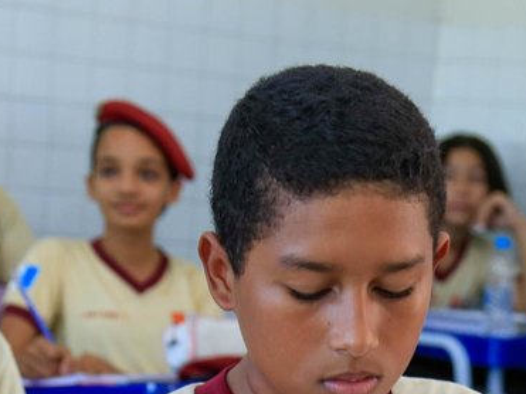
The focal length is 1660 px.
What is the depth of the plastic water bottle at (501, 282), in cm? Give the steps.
Endpoints: (502, 229), (498, 333)
Real span ≈ 31.8 cm
Span in the image = √((502 - 498)² + (333 - 229)²) = 104 px
Depth = focal length · real span / span in the image = 1660 · 31.8 / 104 = 507.6 cm
